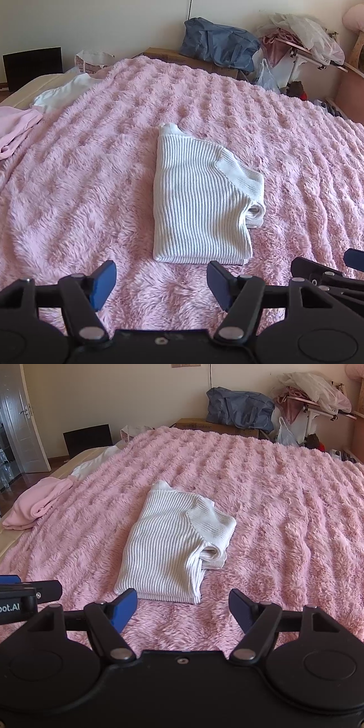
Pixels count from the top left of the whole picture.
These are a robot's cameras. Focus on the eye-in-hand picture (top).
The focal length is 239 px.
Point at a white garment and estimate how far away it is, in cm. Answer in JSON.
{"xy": [66, 91], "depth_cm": 76.1}
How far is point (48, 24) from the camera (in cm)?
140.5
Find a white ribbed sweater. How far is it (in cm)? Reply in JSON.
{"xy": [196, 197], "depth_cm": 39.1}
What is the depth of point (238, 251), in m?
0.35
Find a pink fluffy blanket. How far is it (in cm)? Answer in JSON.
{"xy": [91, 178], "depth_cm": 44.0}
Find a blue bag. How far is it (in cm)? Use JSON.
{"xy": [219, 39], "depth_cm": 124.6}
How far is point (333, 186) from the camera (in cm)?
51.6
